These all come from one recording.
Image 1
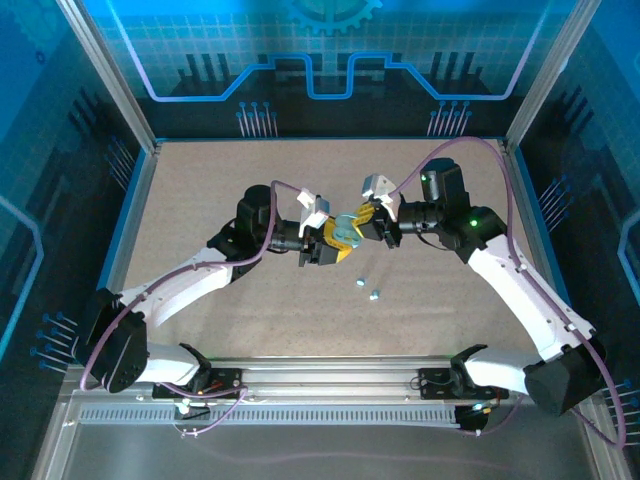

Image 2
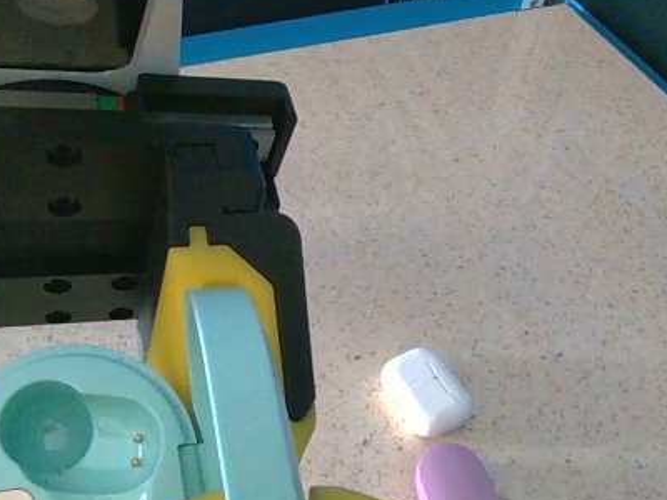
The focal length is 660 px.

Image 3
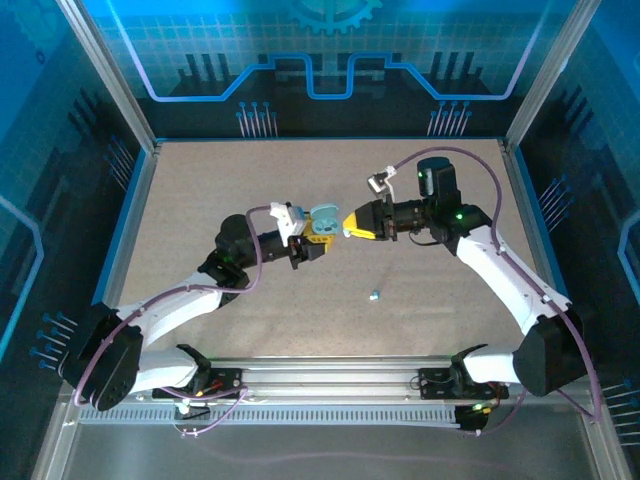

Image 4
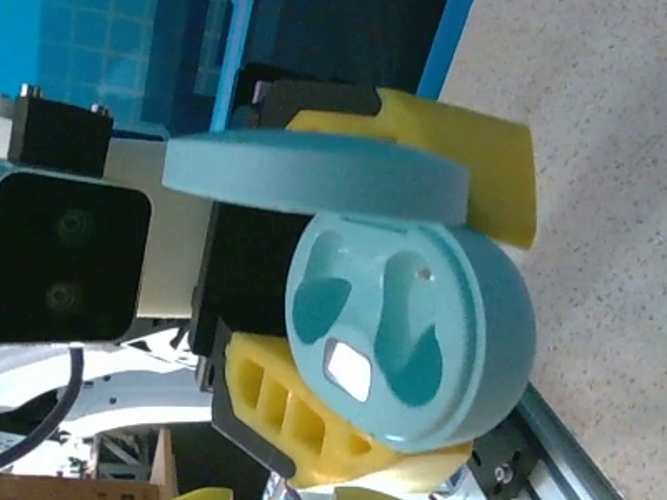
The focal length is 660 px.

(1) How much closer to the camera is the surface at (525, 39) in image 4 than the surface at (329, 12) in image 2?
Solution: 228 mm
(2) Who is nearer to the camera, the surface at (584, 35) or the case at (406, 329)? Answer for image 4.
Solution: the case at (406, 329)
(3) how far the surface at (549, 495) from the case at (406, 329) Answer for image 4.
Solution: 414 mm
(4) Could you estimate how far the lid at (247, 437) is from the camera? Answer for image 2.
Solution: 74 mm
